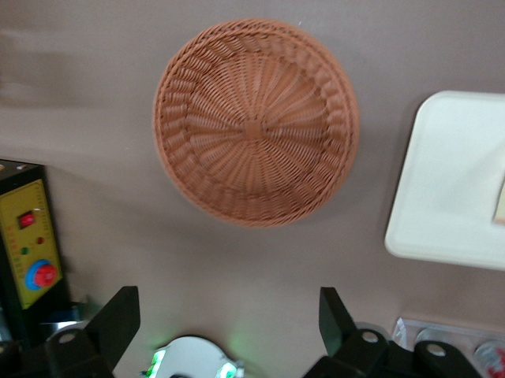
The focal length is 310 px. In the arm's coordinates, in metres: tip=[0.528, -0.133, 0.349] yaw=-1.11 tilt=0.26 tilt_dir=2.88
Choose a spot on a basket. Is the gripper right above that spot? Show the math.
Basket: pixel (257, 123)
Where the gripper would land: (282, 151)
Offset right in the picture ≈ -0.037 m
Offset up in the picture ≈ 0.043 m
Picture right, in the arm's axes = (cos(yaw), sin(yaw)) = (cos(-1.11), sin(-1.11)) = (0.445, -0.896)
Picture up, in the arm's axes = (-sin(yaw), cos(yaw)) = (0.896, 0.445)
Move = offset right × picture right + offset up × picture up = -0.037 × (0.445, -0.896) + 0.043 × (0.896, 0.445) = (0.022, 0.052) m
New position = tip + move = (0.528, -0.133) + (0.022, 0.052) = (0.550, -0.081) m
Distance to move = √(0.022² + 0.052²) = 0.056 m
Lined up (within 0.02 m)? 0.056 ≥ 0.02, so no
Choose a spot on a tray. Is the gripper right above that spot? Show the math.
Tray: pixel (450, 181)
Where the gripper would land: (282, 151)
Offset right in the picture ≈ 0.257 m
Offset up in the picture ≈ -0.045 m
Picture right, in the arm's axes = (cos(yaw), sin(yaw)) = (cos(-1.11), sin(-1.11)) = (0.445, -0.896)
Picture up, in the arm's axes = (-sin(yaw), cos(yaw)) = (0.896, 0.445)
Move = offset right × picture right + offset up × picture up = 0.257 × (0.445, -0.896) + (-0.045) × (0.896, 0.445) = (0.074, -0.250) m
New position = tip + move = (0.528, -0.133) + (0.074, -0.250) = (0.602, -0.383) m
Distance to move = √(0.074² + (-0.250)²) = 0.261 m
Lined up (within 0.02 m)? 0.261 ≥ 0.02, so no
